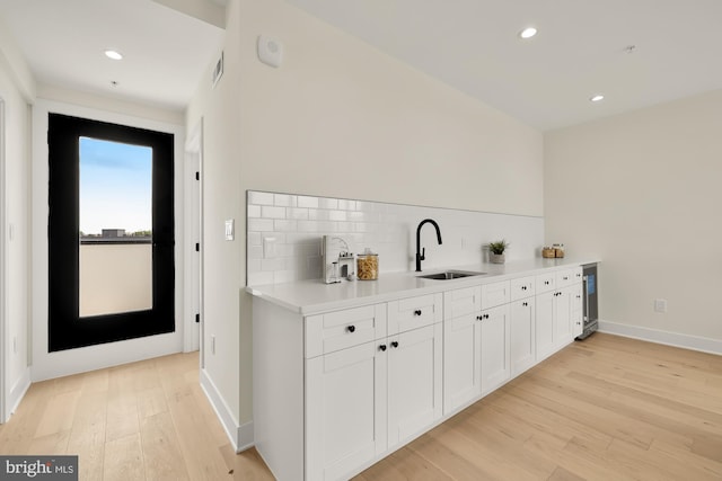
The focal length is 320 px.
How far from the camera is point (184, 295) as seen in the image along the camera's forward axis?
3.20 metres

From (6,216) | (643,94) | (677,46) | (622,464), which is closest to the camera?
(622,464)

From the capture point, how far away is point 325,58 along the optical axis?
212 cm

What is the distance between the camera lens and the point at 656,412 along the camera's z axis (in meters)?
2.09

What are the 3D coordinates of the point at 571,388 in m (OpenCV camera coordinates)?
(1.60, 1.13, 2.42)

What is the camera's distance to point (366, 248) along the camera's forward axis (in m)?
2.29

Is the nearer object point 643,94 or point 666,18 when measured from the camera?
point 666,18

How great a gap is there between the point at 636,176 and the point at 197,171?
476 cm

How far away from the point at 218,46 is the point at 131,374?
8.83 ft

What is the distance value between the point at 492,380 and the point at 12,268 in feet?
11.1

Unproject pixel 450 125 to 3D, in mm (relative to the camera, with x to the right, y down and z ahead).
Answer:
(843, -1082, 2994)

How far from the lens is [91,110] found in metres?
2.73

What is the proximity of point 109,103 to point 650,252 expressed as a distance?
560 cm

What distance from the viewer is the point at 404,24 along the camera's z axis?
7.06 ft

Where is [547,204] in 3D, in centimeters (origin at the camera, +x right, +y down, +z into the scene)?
(251, -49, 428)

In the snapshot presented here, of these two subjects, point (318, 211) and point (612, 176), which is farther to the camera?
point (612, 176)

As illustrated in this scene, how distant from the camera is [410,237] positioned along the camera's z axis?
2627 millimetres

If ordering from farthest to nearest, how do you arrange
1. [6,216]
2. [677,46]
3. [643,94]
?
[643,94] > [677,46] > [6,216]

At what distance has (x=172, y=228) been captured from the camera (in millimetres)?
3178

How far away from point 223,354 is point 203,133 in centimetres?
165

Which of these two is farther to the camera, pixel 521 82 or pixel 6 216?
pixel 521 82

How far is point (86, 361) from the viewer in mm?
2752

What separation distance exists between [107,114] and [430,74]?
9.38 feet
